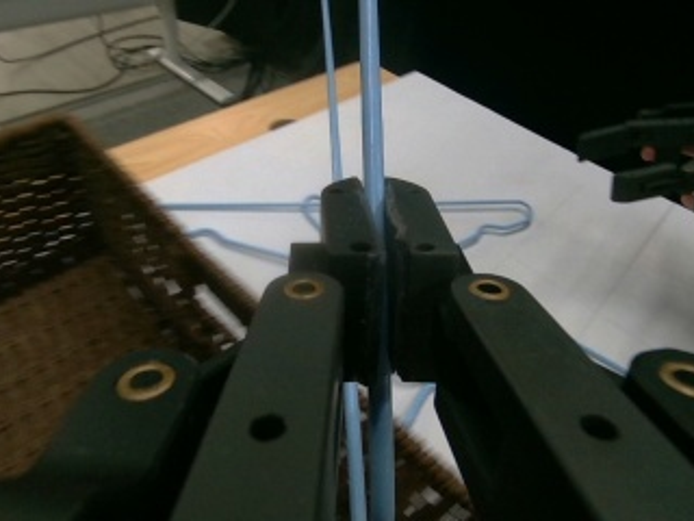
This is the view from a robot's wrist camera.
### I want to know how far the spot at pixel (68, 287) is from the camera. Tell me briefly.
0.356 metres from the camera.

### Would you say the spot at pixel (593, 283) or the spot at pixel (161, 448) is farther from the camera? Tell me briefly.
The farther one is the spot at pixel (593, 283).

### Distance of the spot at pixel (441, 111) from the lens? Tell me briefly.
I'd say 0.649 metres.

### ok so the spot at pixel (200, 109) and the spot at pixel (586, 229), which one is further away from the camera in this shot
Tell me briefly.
The spot at pixel (200, 109) is more distant.

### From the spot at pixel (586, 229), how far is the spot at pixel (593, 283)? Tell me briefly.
It's about 0.084 metres.

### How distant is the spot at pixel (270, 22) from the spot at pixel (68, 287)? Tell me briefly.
Just about 1.817 metres.

